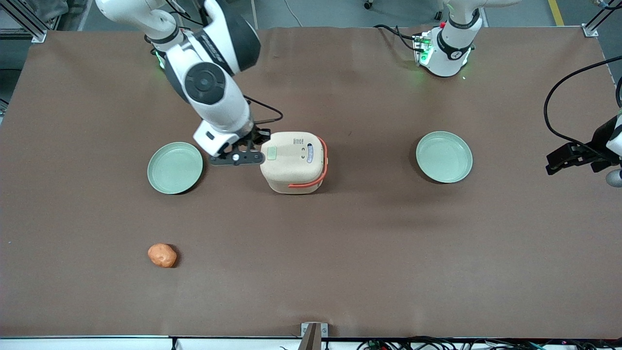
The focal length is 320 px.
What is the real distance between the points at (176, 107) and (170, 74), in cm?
75.8
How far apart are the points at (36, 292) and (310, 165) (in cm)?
95.8
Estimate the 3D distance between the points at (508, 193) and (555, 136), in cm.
30.3
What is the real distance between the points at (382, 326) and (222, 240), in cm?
57.3
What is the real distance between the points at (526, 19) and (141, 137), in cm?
278.6
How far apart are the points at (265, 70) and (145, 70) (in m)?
0.49
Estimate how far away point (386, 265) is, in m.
1.03
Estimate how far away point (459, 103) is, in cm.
123.5
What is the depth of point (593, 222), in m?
1.06
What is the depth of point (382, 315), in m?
0.98
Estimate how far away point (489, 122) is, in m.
1.21
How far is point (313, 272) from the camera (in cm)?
102.3
